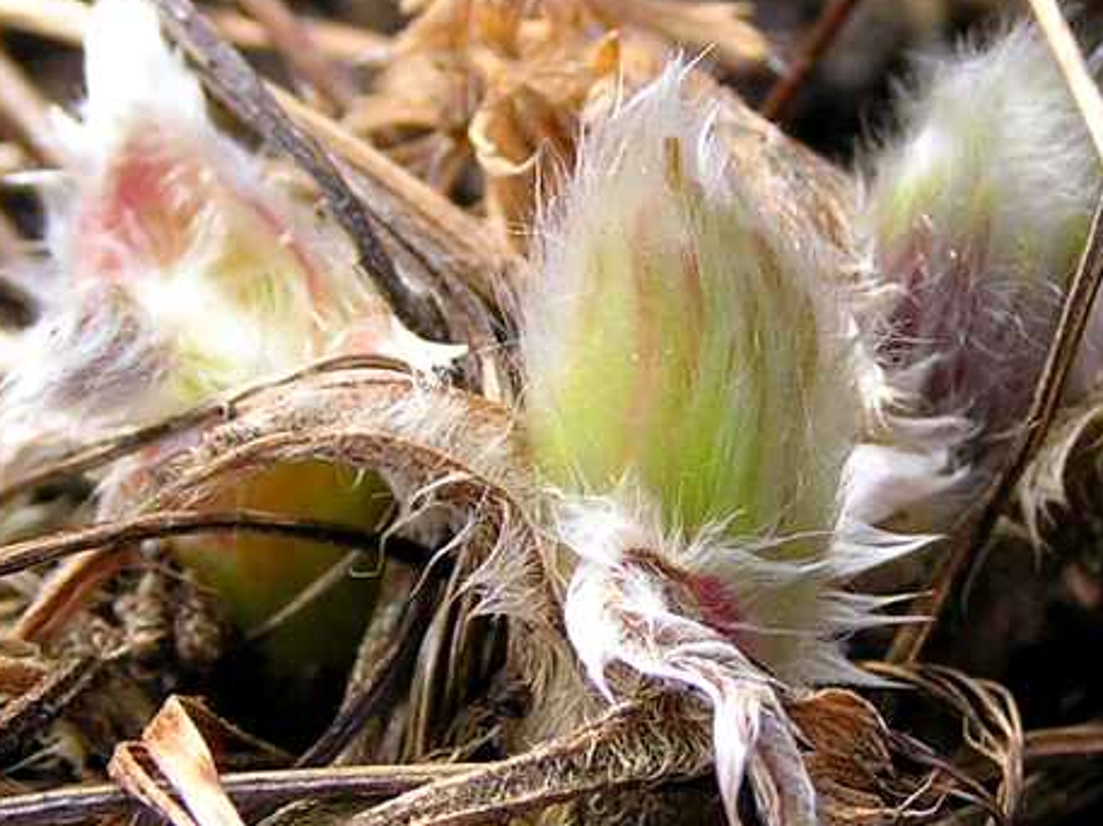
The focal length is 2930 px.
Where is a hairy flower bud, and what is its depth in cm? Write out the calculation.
Location: (703, 431)
Endpoints: (652, 83), (768, 822)
Span in the image = √((768 − 652)² + (822 − 83)²) = 748 px
Physical span ≈ 3.0 cm
Distance from the camera = focal length × physical span / span in the image = 2930 × 3.0 / 748 = 11.8 cm
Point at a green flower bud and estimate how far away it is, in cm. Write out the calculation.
Location: (191, 315)
Endpoints: (95, 6), (307, 653)
Span in the image = √((307 − 95)² + (653 − 6)²) = 681 px
Physical span ≈ 3.2 cm
Distance from the camera = focal length × physical span / span in the image = 2930 × 3.2 / 681 = 13.8 cm
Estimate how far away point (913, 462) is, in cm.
13.0
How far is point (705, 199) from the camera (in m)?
0.118
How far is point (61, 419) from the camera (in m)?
0.136
